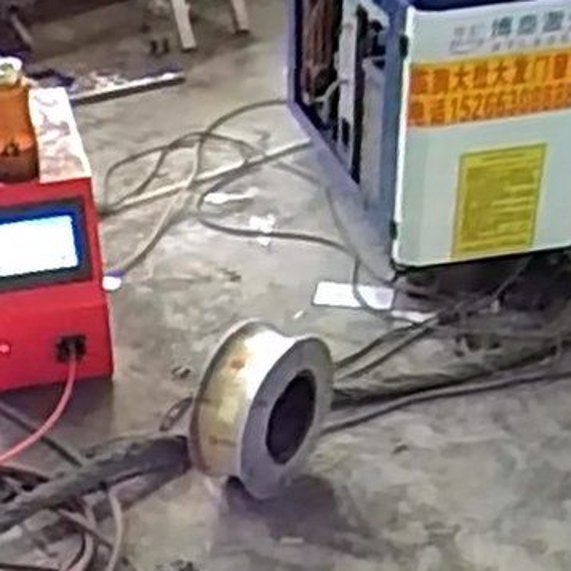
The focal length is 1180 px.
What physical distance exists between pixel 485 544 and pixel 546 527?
0.326 feet

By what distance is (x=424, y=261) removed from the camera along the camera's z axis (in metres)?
2.30

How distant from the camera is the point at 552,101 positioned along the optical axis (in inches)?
85.43

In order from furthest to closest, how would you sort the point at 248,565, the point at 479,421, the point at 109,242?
the point at 109,242
the point at 479,421
the point at 248,565

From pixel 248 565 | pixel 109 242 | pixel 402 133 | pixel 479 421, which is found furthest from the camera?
pixel 109 242

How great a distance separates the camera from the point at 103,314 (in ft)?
7.00

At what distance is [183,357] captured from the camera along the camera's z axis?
7.137ft

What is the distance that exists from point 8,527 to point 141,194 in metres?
1.16

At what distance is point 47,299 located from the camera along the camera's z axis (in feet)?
6.76

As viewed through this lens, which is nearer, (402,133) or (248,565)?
(248,565)

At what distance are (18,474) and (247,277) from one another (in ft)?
2.45

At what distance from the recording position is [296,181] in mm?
2718

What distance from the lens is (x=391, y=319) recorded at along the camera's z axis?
2.26 m

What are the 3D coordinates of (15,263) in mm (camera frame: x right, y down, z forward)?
(-474, -41, 2038)

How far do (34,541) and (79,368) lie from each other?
0.43 meters

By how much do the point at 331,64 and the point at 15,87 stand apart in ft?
2.77

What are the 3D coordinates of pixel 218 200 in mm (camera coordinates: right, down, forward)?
(-156, -194, 2733)

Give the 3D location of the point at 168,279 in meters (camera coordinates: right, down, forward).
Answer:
(-0.239, -0.013, 2.404)

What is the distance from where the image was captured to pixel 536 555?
1744 millimetres

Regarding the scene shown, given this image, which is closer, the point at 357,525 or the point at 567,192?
the point at 357,525

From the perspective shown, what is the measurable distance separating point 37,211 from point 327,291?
1.985ft

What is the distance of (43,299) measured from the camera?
6.742 feet

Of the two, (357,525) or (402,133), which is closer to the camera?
(357,525)
